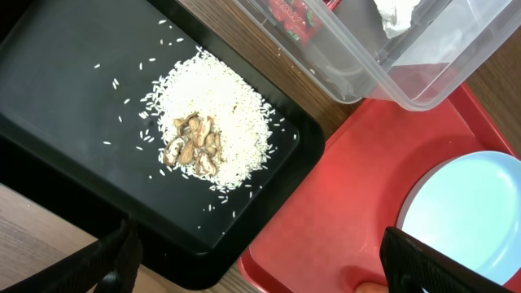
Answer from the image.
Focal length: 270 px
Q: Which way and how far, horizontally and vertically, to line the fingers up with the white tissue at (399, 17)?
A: Right 4.7 inches / up 2.9 inches
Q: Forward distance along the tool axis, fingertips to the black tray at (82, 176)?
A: 5.1 inches
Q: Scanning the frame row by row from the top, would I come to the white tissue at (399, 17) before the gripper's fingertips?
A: Yes
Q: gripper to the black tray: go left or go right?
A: Left
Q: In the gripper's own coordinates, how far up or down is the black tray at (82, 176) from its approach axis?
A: Down 2.2 inches
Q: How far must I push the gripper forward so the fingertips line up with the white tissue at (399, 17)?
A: 7.2 inches
